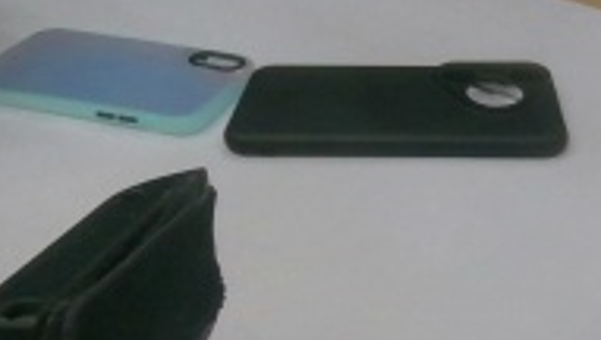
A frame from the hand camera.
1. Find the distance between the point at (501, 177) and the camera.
29.9 centimetres.
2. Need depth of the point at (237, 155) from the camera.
33.7 centimetres.
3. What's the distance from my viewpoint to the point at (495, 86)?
34.7 centimetres.
